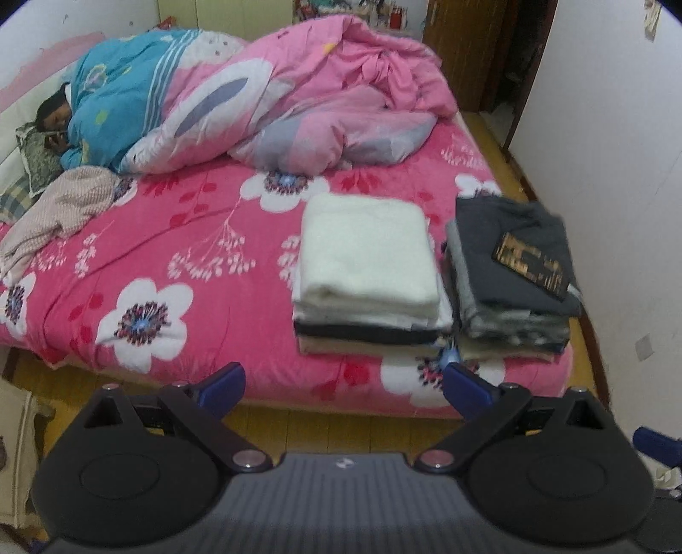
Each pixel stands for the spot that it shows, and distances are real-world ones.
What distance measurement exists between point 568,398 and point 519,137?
198.1 centimetres

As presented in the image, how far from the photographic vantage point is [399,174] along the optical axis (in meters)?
0.836

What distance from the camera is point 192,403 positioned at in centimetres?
8.2

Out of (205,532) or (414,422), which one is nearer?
(205,532)

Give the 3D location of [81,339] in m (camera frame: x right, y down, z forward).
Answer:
(-0.585, 0.101, 0.526)

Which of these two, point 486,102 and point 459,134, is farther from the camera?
point 486,102

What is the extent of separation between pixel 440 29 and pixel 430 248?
200.6 centimetres

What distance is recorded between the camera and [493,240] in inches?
19.91

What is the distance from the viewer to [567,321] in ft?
1.518

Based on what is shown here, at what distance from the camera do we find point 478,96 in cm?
195.2

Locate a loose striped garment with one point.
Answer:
(59, 209)

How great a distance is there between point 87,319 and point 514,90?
301.3cm

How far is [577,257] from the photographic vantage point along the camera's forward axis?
115.0 centimetres

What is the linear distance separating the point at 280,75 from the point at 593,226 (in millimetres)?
1307

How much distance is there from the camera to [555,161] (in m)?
1.230

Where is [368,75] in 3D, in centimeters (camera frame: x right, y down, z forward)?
(8.0, -70.9, 85.6)

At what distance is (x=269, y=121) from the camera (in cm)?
78.5

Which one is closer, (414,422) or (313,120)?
(313,120)
